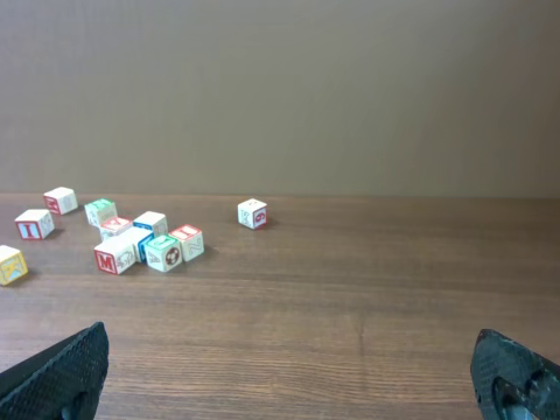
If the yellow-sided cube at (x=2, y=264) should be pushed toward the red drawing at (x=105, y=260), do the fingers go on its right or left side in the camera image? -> Left
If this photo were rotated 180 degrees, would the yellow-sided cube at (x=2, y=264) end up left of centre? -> No
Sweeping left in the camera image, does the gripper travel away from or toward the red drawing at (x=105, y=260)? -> Toward
